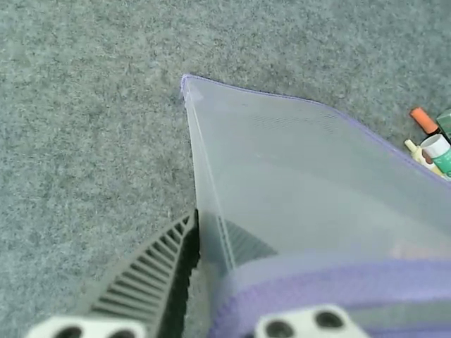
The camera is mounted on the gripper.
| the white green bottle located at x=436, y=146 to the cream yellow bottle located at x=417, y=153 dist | 1.6 centimetres. |
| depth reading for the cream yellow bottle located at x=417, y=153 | 28.9 centimetres. |
